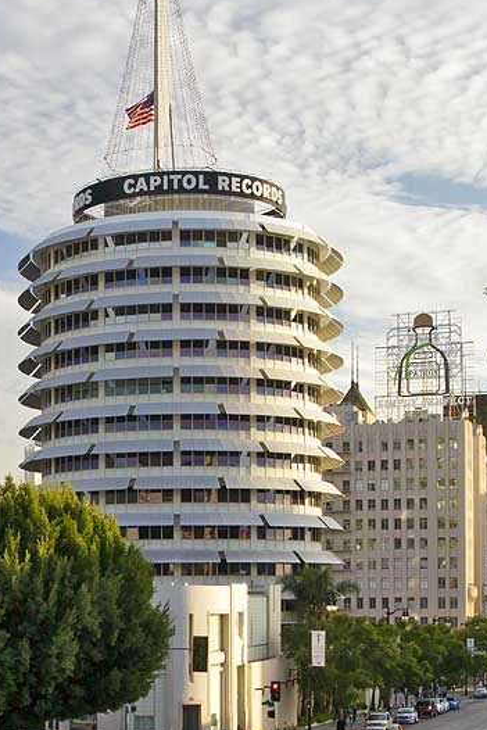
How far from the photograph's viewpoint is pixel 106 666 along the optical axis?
50.1 meters

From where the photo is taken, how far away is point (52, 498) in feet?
174

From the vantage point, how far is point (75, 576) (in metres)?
49.2

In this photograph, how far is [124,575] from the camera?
53055 mm

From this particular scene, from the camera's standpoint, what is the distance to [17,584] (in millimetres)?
46682

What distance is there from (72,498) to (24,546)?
494 centimetres

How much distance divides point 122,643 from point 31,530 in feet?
17.5

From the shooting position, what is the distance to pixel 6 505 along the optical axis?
50709 mm

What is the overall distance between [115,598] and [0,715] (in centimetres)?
579

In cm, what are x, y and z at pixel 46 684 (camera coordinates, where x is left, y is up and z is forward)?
(658, -1068, 4644)

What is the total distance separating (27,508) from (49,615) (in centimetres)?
552

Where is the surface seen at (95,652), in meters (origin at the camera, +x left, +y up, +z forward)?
(5.23, -10.13, 48.86)

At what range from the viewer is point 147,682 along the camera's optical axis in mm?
52818

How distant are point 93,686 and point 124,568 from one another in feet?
17.7

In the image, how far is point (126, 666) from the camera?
5071cm

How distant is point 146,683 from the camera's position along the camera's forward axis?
5228 centimetres

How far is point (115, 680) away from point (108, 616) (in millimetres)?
2231

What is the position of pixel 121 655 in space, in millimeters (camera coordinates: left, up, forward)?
(4439, -10562, 50434)
